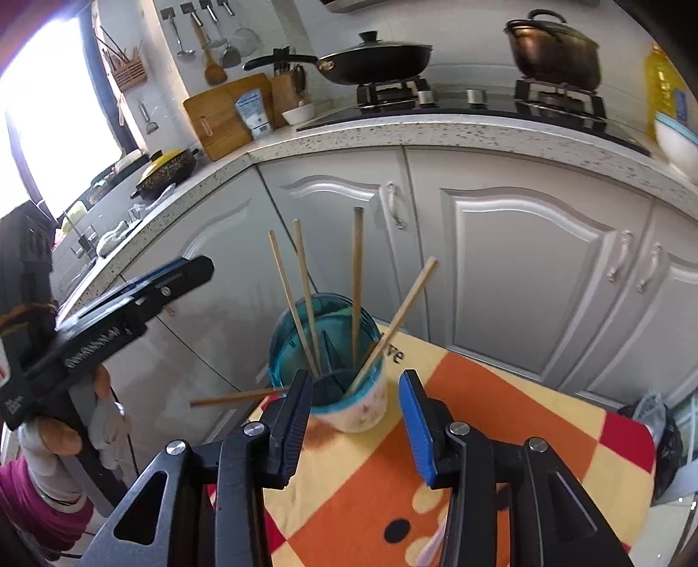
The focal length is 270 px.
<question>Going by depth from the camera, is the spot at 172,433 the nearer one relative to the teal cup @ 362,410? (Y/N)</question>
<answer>N</answer>
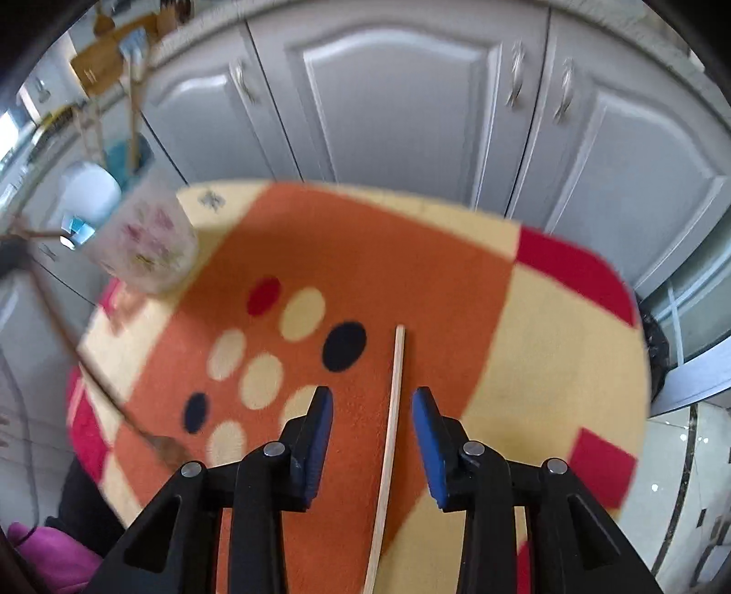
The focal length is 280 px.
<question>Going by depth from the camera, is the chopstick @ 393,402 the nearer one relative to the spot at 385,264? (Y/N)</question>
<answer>Y</answer>
